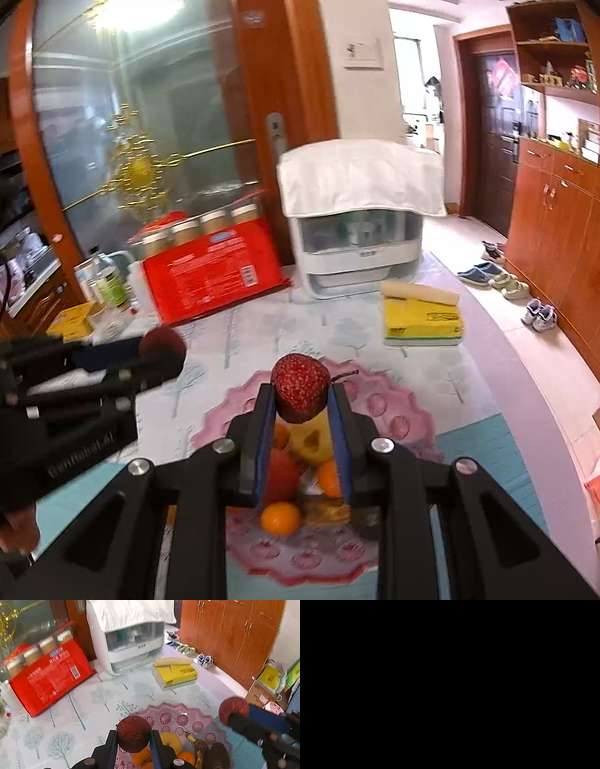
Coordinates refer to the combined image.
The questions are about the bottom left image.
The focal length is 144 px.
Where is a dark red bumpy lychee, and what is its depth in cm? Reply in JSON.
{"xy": [134, 736], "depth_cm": 11.3}
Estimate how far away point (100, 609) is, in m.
0.32
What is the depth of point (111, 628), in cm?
35.4
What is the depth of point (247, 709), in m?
0.10
